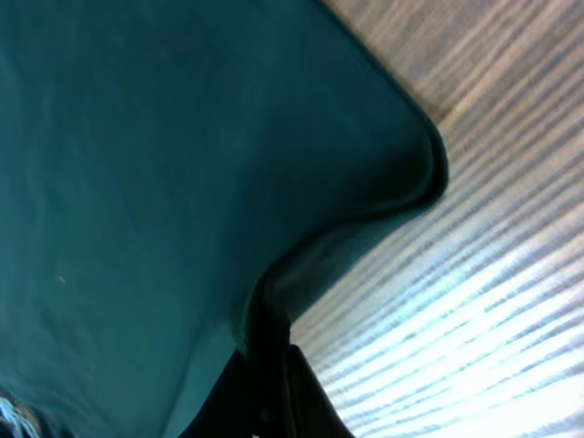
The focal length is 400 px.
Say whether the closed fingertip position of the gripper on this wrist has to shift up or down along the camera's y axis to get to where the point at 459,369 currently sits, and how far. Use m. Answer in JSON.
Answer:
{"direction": "down", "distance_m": 0.033}

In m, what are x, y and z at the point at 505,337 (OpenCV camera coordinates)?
(0.087, 0.049, 0.167)

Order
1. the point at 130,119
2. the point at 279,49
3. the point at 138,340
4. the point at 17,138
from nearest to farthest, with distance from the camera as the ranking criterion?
the point at 279,49 → the point at 130,119 → the point at 17,138 → the point at 138,340

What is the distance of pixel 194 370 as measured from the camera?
0.28m

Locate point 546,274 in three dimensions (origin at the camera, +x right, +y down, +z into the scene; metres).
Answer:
(0.092, 0.020, 0.149)

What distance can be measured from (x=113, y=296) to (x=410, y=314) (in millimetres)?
218

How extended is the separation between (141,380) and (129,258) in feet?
0.43

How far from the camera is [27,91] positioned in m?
0.23

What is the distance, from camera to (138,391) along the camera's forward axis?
0.34 metres

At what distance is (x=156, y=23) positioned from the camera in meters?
0.17

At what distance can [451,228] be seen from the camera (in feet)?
0.52

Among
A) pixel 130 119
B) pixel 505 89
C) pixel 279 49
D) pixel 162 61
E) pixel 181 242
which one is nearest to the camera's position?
pixel 505 89

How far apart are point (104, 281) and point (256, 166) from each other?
17.9cm

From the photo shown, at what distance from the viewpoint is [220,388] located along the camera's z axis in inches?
2.68

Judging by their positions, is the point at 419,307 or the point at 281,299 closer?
the point at 419,307

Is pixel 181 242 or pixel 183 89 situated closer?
pixel 183 89

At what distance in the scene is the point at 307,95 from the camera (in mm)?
158

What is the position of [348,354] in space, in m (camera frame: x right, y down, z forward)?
(0.029, 0.071, 0.210)

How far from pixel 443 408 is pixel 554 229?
0.346 ft

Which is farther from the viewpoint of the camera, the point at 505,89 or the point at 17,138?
the point at 17,138

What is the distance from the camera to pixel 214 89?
17.2 centimetres

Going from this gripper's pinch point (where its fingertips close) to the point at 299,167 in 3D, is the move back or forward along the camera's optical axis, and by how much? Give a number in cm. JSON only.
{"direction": "forward", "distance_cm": 7.9}

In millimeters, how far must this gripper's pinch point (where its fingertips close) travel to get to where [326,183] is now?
94

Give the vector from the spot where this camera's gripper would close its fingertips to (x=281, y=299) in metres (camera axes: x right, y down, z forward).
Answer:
(0.001, 0.008, 0.114)

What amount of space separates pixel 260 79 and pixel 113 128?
0.325 ft

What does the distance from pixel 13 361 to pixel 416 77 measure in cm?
54.8

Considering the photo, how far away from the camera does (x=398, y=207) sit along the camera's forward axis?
0.536 feet
